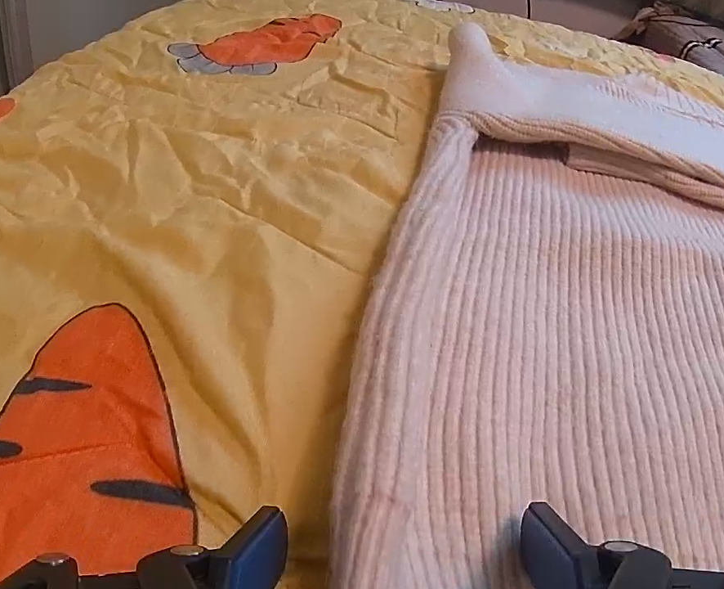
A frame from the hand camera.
Input: What's the distance to the point at (42, 448) from the camera position? Give it in centimeters.
Output: The depth at the point at (42, 448) is 15.4 cm.
Input: What's the camera depth reading for the point at (378, 160)? Give it in centimeters.
Output: Measured from the camera, the point at (378, 160) is 30.3 cm away.
Input: How far from the camera would you say the point at (301, 505) is? Give it in centimeters.
Output: From the viewpoint of this photo, the point at (301, 505) is 15.0 cm away.
Input: Need depth of the point at (617, 455) from the camera. Give it in centimeters.
Output: From the lens, the point at (617, 455) is about 16.6 cm away.
Input: I need the actual distance from the point at (301, 505) to the point at (652, 391), not the on-screen one. Give it in centimeters.
Output: The distance separating the point at (301, 505) and the point at (652, 391) is roughly 12.1 cm.
